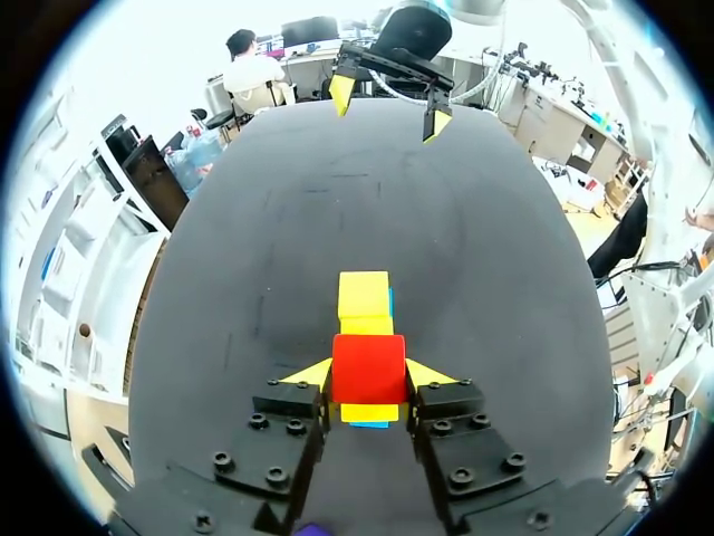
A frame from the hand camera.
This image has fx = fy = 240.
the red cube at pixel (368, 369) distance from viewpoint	4.0 inches
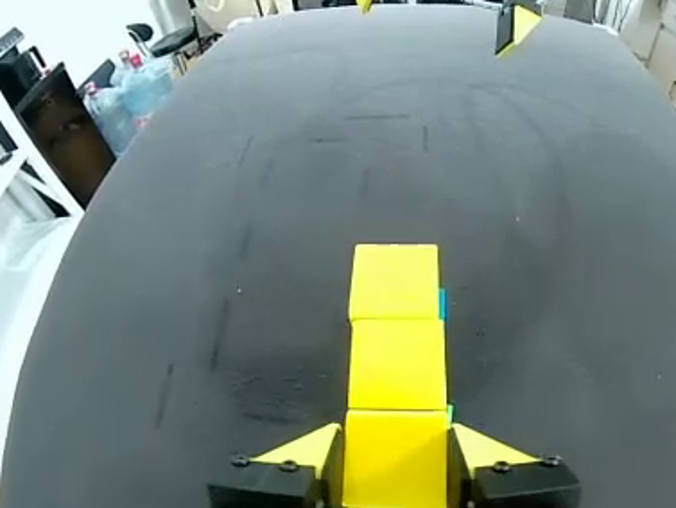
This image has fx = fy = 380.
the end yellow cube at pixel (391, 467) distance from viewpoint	3.6 inches
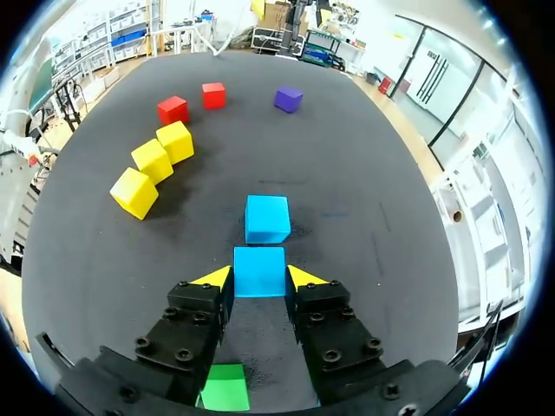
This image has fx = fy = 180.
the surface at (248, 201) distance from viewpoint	5.3 inches
